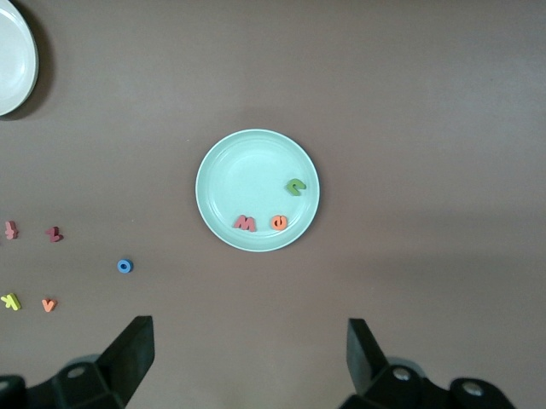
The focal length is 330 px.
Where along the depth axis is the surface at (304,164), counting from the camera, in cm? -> ~51.6 cm.
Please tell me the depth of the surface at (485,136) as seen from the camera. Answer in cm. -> ~50.2 cm.
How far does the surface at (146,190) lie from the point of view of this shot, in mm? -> ~568 mm.
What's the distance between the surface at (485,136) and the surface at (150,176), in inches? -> ~21.3 in.
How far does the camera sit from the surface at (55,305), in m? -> ~0.631 m.
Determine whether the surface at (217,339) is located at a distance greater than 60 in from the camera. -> No.
